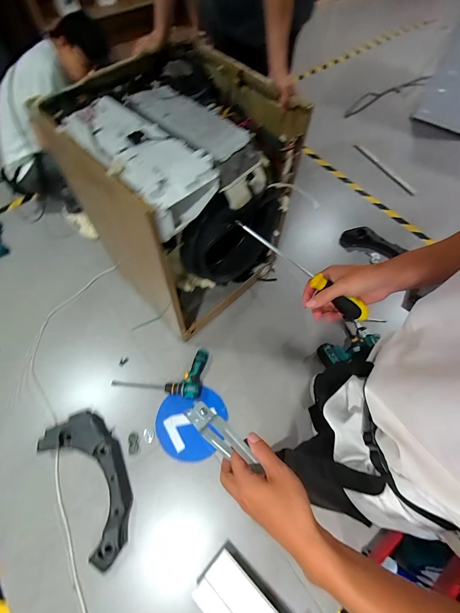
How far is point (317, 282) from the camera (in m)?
0.437
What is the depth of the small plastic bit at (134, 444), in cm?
115.7
